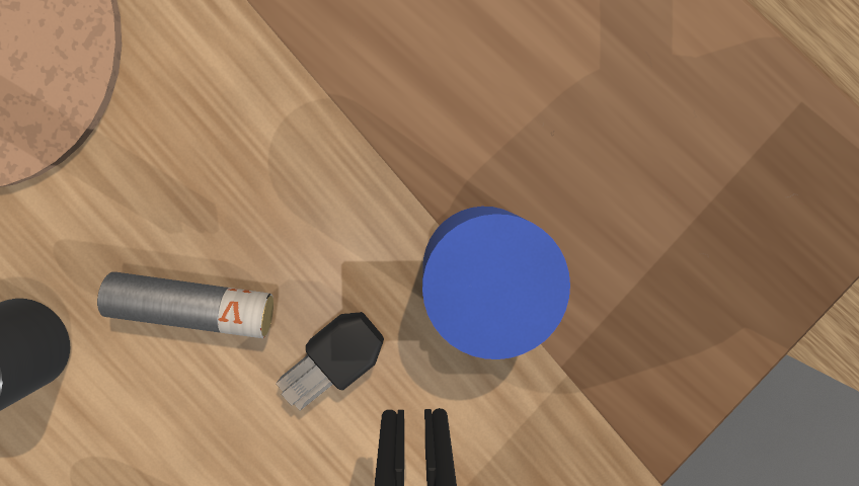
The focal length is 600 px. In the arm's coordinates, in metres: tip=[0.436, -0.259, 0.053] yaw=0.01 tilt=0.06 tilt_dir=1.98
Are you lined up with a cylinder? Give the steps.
Cylinder: pixel (493, 282)
Going straight down, the gripper lands at: (417, 361)
Error right in the picture ≈ 0.021 m
Error up in the picture ≈ 0.033 m
Picture right, in the arm's axes = (cos(yaw), sin(yaw)) = (cos(0.01), sin(0.01)) = (1.000, 0.010)
Picture up, in the arm's axes = (-sin(yaw), cos(yaw)) = (-0.010, 1.000)
Move = error right × picture right + error up × picture up = 0.021 × (1.000, 0.010) + 0.033 × (-0.010, 1.000) = (0.021, 0.033) m
Goal = tip + move = (0.436, -0.259) + (0.021, 0.033) = (0.457, -0.226) m
Distance to move = √(0.021² + 0.033²) = 0.039 m
Lined up (within 0.02 m)? 0.039 ≥ 0.02, so no
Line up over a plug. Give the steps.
Plug: pixel (332, 358)
Going straight down, the gripper lands at: (417, 361)
Error right in the picture ≈ -0.026 m
Error up in the picture ≈ 0.005 m
Picture right, in the arm's axes = (cos(yaw), sin(yaw)) = (cos(0.01), sin(0.01)) = (1.000, 0.010)
Picture up, in the arm's axes = (-sin(yaw), cos(yaw)) = (-0.010, 1.000)
Move = error right × picture right + error up × picture up = -0.026 × (1.000, 0.010) + 0.005 × (-0.010, 1.000) = (-0.026, 0.005) m
Goal = tip + move = (0.436, -0.259) + (-0.026, 0.005) = (0.410, -0.254) m
Distance to move = √((-0.026)² + 0.005²) = 0.026 m
Lined up before moving (within 0.02 m)? 0.026 ≥ 0.02, so no
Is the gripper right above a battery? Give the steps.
Battery: pixel (185, 305)
Going straight down, the gripper lands at: (417, 361)
Error right in the picture ≈ -0.069 m
Error up in the picture ≈ 0.024 m
Picture right, in the arm's axes = (cos(yaw), sin(yaw)) = (cos(0.01), sin(0.01)) = (1.000, 0.010)
Picture up, in the arm's axes = (-sin(yaw), cos(yaw)) = (-0.010, 1.000)
Move = error right × picture right + error up × picture up = -0.069 × (1.000, 0.010) + 0.024 × (-0.010, 1.000) = (-0.069, 0.023) m
Goal = tip + move = (0.436, -0.259) + (-0.069, 0.023) = (0.367, -0.236) m
Distance to move = √((-0.069)² + 0.023²) = 0.073 m
Lined up (within 0.02 m)? 0.073 ≥ 0.02, so no
